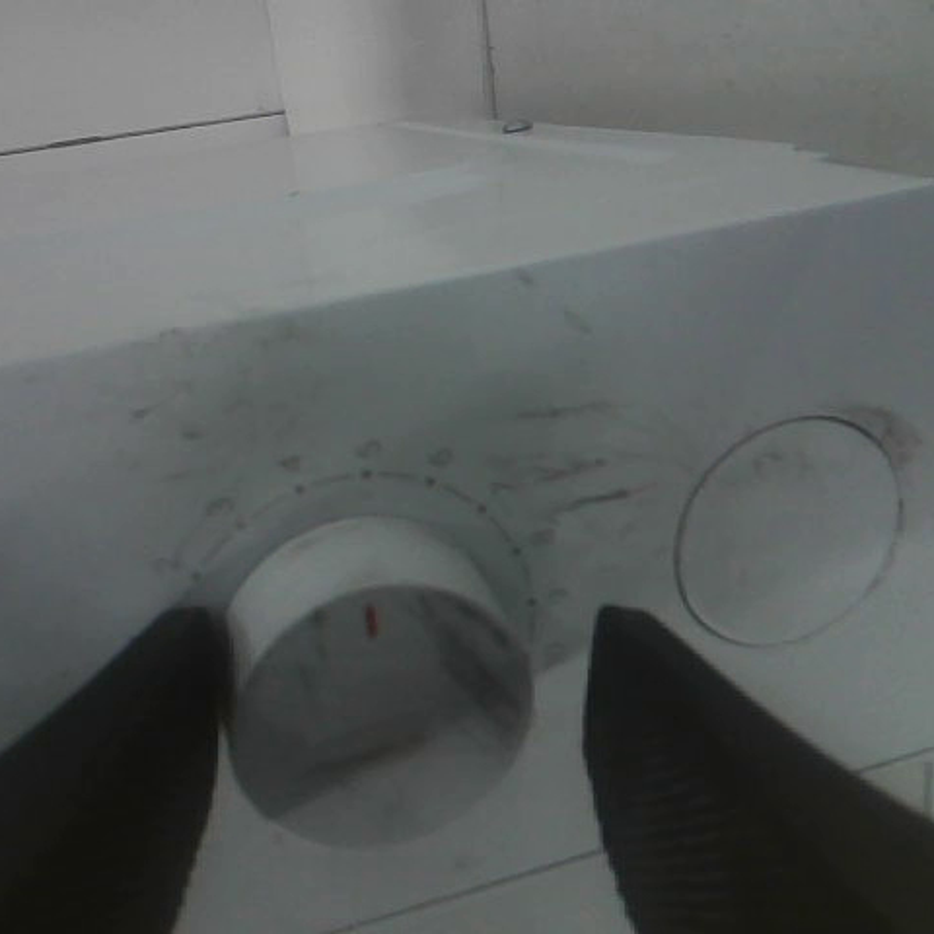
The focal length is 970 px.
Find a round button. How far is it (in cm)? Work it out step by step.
Pixel: (787, 526)
Edge pixels: (700, 620), (876, 444)
Size in the image = √((876 - 700)² + (620 - 444)²) = 249 px
Actual size ≈ 3.5 cm
Depth = focal length · actual size / size in the image = 970 · 3.5 / 249 = 13.6 cm
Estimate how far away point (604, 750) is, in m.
0.113
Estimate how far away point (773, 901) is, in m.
0.071
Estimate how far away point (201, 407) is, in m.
0.114
